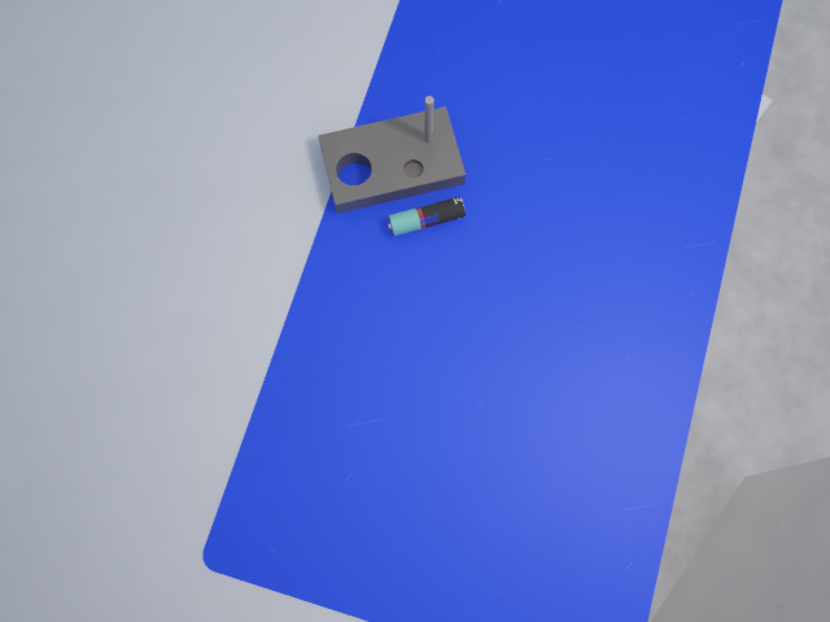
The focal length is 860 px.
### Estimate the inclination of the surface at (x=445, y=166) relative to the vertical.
approximately 90°

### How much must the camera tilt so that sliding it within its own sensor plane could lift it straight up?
approximately 74°

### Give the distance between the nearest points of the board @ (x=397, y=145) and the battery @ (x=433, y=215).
approximately 1 cm

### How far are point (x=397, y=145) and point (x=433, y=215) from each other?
approximately 6 cm

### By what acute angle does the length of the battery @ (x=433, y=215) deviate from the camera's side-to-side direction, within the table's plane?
approximately 16°

